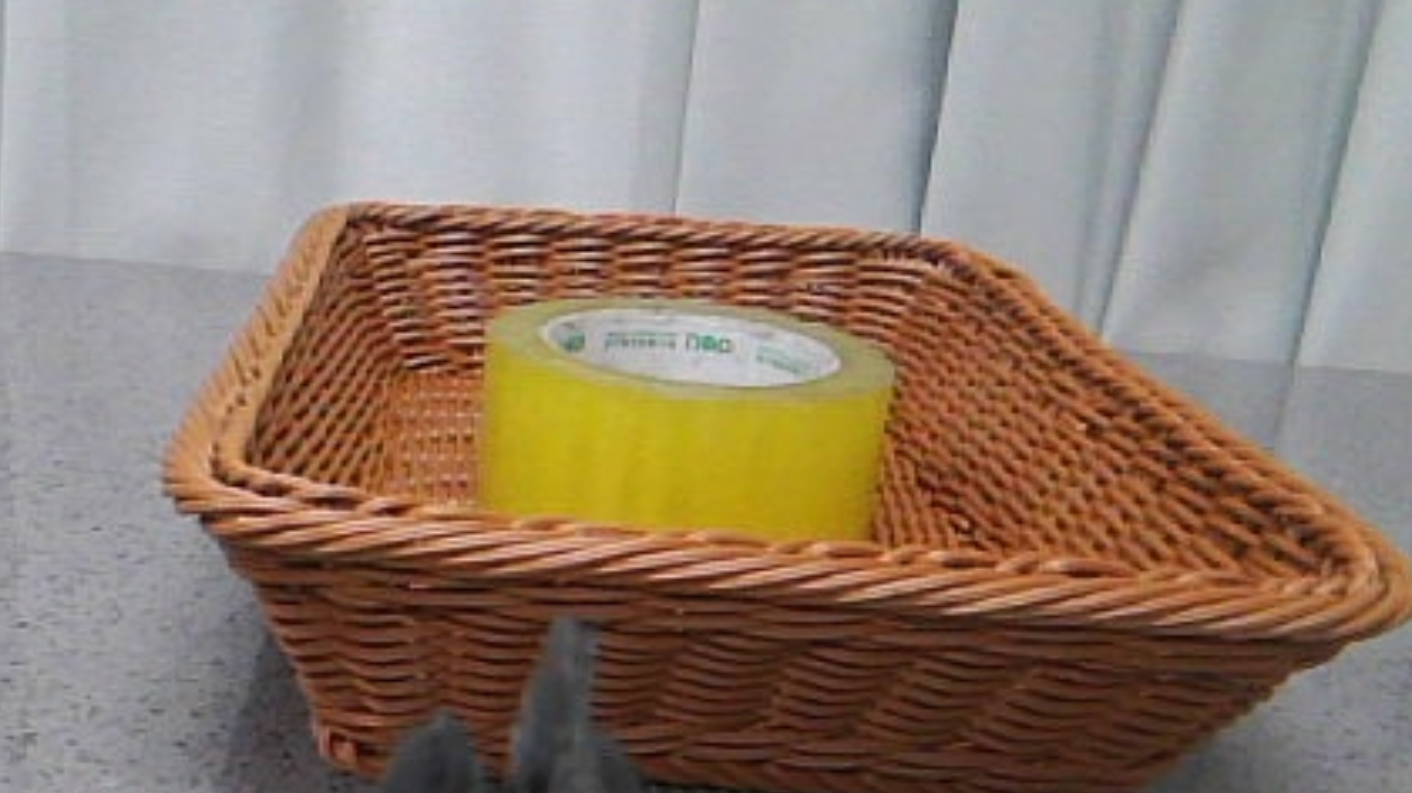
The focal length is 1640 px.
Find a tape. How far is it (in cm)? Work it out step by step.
Position in the image: (690, 414)
Edge pixels: (485, 399), (884, 433)
Size in pixels = sqrt((884 - 485)^2 + (433 - 399)^2) = 400 px
Real size ≈ 10.3 cm
Depth = focal length * real size / size in pixels = 1640 * 10.3 / 400 = 42.2 cm
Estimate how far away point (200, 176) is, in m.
0.775
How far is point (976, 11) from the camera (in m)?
0.731
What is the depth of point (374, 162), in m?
0.771
